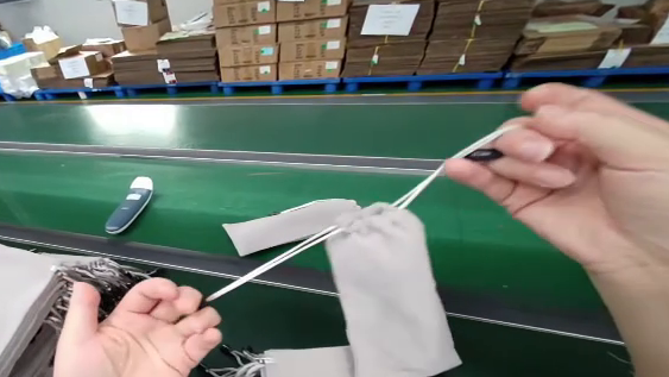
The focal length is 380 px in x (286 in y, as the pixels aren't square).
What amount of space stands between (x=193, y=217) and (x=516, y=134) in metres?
0.429

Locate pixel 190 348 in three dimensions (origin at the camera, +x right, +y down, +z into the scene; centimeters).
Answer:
(-8.9, 14.1, 22.1)

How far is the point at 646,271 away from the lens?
23.0cm

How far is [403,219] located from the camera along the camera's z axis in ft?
0.806

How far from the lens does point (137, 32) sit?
11.167ft

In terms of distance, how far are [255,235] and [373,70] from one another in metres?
3.278

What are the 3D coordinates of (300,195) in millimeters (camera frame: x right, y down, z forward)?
(-52, 13, 623)

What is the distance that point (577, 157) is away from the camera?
0.263m

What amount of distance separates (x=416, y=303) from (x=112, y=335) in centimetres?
19.6

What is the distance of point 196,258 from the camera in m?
0.441

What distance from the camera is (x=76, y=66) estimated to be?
3255mm

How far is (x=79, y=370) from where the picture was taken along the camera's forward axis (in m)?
0.173

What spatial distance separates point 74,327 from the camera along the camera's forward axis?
188mm

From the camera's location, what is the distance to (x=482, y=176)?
25.8cm

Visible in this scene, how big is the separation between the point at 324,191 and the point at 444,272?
0.241m

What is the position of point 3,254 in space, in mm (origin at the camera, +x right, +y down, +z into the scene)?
(-243, 61, 218)
